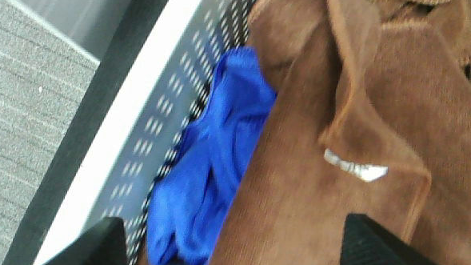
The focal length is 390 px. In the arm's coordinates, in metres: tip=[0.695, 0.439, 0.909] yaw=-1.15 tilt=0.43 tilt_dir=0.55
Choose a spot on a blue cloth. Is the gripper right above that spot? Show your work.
Blue cloth: at (211, 166)
Spot straight below the gripper: (238, 213)
Gap right in the picture ~ -0.016 m
Gap up in the picture ~ 0.023 m
Picture right, in the arm's axes = (cos(yaw), sin(yaw)) = (cos(-1.15), sin(-1.15)) = (0.408, -0.913)
Picture up, in the arm's axes = (-sin(yaw), cos(yaw)) = (0.913, 0.408)
Move = gap right * picture right + gap up * picture up = -0.016 * (0.408, -0.913) + 0.023 * (0.913, 0.408) = (0.014, 0.024) m
Target = tip + move = (0.695, 0.439) + (0.014, 0.024) = (0.709, 0.463) m
Distance to move = sqrt(0.014**2 + 0.024**2) = 0.028 m
Lined up (within 0.02 m)? 0.028 >= 0.02, so no
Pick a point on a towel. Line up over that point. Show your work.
Towel: at (322, 206)
Spot straight below the gripper: (238, 213)
Gap right in the picture ~ 0.043 m
Gap up in the picture ~ 0.004 m
Picture right, in the arm's axes = (cos(yaw), sin(yaw)) = (cos(-1.15), sin(-1.15)) = (0.408, -0.913)
Picture up, in the arm's axes = (-sin(yaw), cos(yaw)) = (0.913, 0.408)
Move = gap right * picture right + gap up * picture up = 0.043 * (0.408, -0.913) + 0.004 * (0.913, 0.408) = (0.021, -0.038) m
Target = tip + move = (0.695, 0.439) + (0.021, -0.038) = (0.716, 0.401) m
Distance to move = sqrt(0.021**2 + (-0.038)**2) = 0.043 m
Lined up before moving (within 0.02 m)? 0.043 >= 0.02, so no
